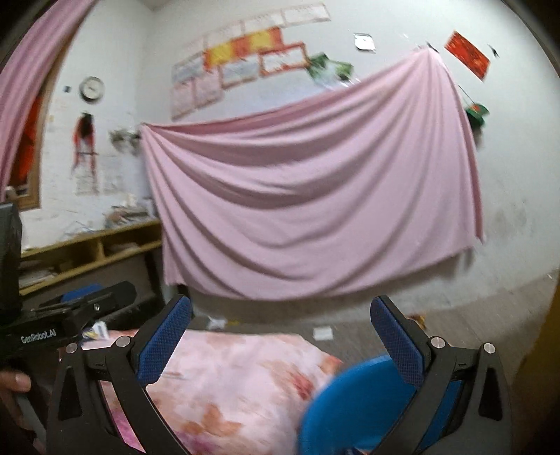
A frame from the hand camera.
How far off is the point at x=301, y=281 from whoever took this picture?
1006 millimetres
What is the depth value of the point at x=312, y=201?
990 millimetres
Can you measure the point at x=440, y=323 to the point at x=312, y=201?
952 millimetres
